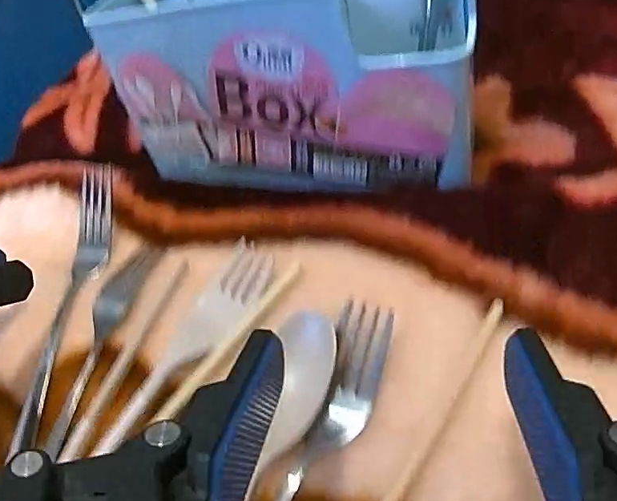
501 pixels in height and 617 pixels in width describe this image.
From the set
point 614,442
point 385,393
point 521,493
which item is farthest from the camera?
point 385,393

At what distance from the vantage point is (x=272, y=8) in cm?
17.4

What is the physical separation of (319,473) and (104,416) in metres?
0.095

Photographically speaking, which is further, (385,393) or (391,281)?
(391,281)

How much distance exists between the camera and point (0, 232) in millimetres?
294

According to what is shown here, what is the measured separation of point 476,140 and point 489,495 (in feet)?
0.616

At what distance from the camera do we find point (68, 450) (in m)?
0.177

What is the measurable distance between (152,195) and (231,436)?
0.701 feet

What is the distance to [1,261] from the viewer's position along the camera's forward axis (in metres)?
0.222

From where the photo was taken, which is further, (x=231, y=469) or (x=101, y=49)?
(x=101, y=49)

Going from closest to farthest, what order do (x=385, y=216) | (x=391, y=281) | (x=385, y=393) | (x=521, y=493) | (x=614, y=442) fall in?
(x=614, y=442) < (x=521, y=493) < (x=385, y=393) < (x=391, y=281) < (x=385, y=216)

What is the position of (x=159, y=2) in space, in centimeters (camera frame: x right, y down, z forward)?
(-9.3, -14.2, 25.4)

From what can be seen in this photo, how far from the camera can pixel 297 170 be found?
0.793ft

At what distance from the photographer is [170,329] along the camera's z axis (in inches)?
8.25

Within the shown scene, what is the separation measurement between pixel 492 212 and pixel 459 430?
100 mm

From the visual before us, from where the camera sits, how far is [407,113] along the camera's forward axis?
0.200m

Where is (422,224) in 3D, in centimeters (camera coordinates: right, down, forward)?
(5.0, -1.1, 21.2)

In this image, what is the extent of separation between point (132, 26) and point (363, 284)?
0.159 metres

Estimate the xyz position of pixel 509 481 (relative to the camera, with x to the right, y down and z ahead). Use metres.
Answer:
(0.061, 0.076, 0.137)

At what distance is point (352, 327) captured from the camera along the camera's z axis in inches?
7.14

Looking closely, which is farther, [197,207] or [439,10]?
[197,207]

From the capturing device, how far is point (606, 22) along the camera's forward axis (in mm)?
291

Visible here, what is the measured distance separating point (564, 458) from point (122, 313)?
196mm
